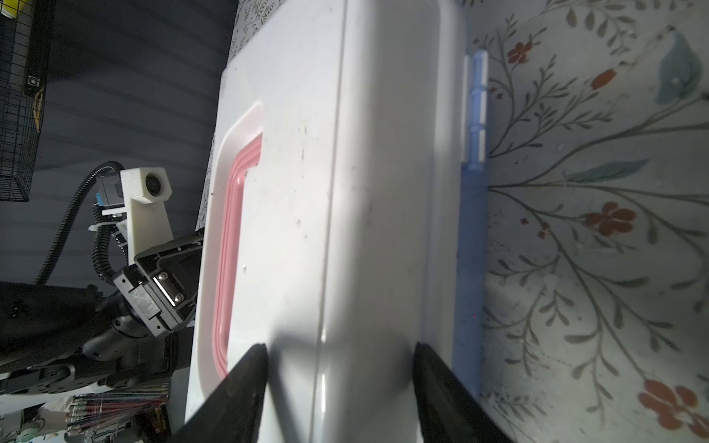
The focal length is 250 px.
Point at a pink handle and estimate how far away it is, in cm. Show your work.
Location: (247, 157)
Edge pixels: (214, 363), (247, 145)
Span in the image = √((247 - 214)² + (363 - 145)²) = 220 px
True span ≈ 12.8 cm
Depth = focal length · true span / span in the image = 250 · 12.8 / 220 = 14.5 cm
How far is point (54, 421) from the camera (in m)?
0.529
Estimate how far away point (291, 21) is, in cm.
10.3
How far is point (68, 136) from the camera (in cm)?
49.1
